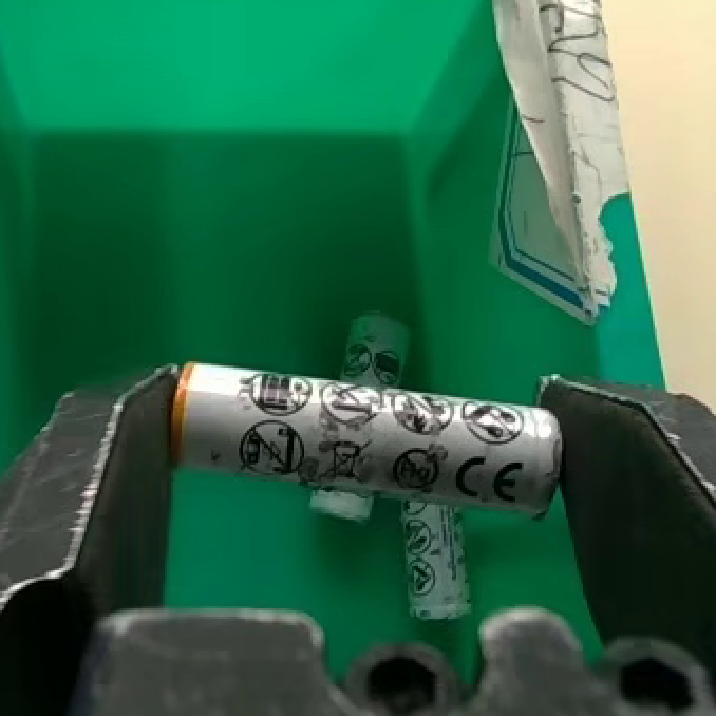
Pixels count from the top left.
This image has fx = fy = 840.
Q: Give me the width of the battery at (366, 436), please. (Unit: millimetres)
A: ~13 millimetres
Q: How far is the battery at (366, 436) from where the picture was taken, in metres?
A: ~0.104 metres
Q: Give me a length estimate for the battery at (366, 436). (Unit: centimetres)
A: ~4.8 centimetres
